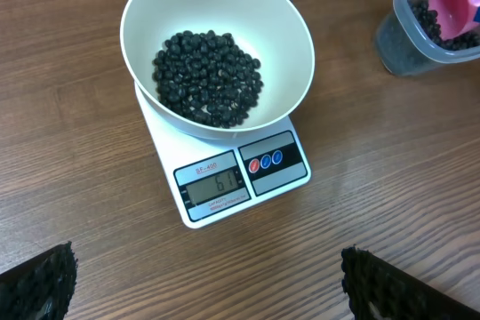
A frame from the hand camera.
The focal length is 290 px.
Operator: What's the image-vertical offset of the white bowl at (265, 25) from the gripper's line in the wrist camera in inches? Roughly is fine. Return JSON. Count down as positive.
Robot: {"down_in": -3}
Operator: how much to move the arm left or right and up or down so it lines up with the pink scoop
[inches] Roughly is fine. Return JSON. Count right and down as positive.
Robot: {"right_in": 12, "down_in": -3}
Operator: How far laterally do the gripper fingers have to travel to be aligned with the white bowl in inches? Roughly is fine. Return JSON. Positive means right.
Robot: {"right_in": 2}
